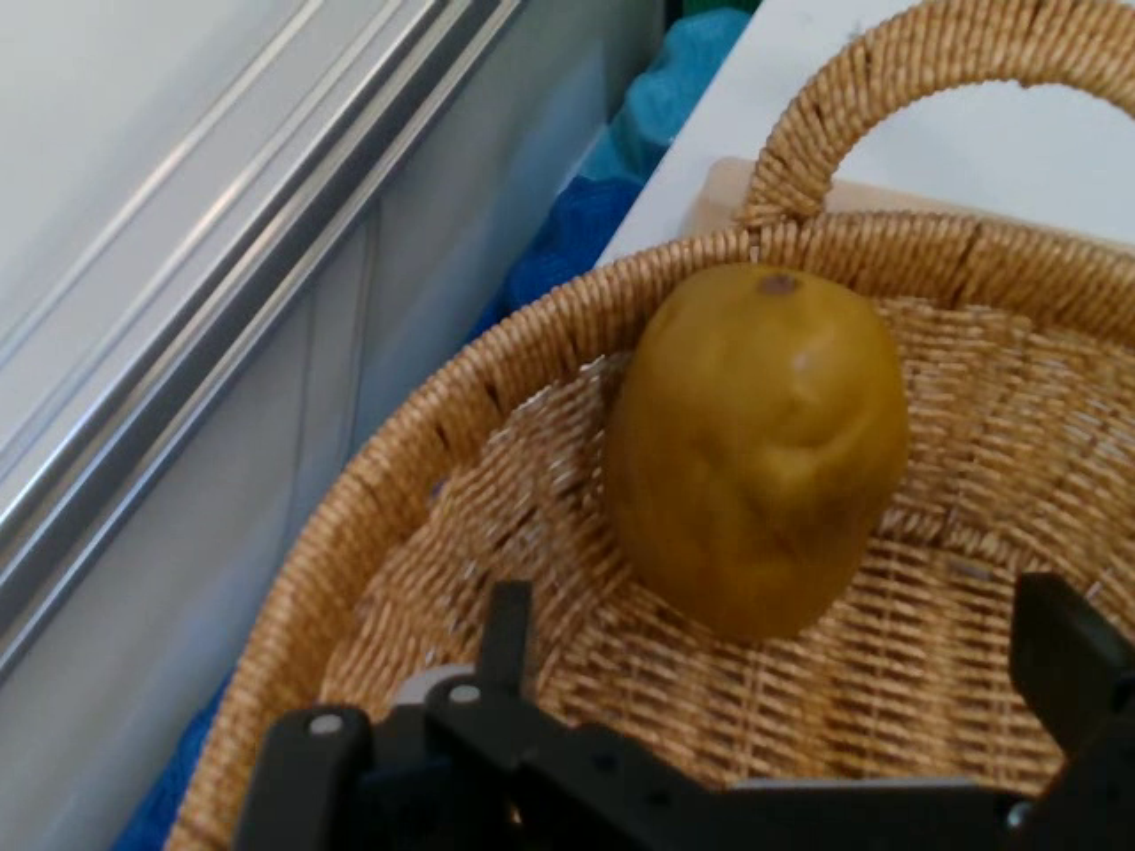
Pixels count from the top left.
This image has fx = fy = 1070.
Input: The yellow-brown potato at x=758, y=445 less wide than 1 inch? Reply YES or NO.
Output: NO
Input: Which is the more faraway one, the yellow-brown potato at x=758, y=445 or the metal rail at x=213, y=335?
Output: the metal rail
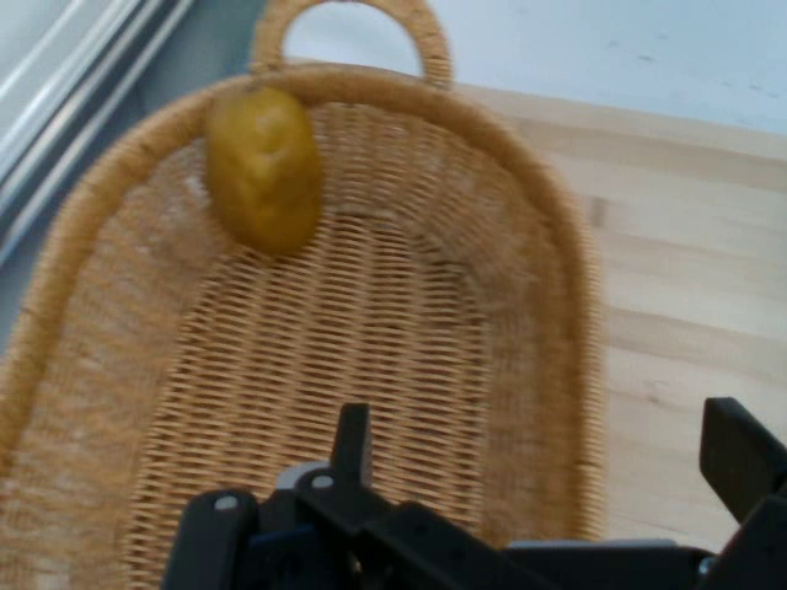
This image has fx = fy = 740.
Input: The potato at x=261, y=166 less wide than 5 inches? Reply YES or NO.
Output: YES
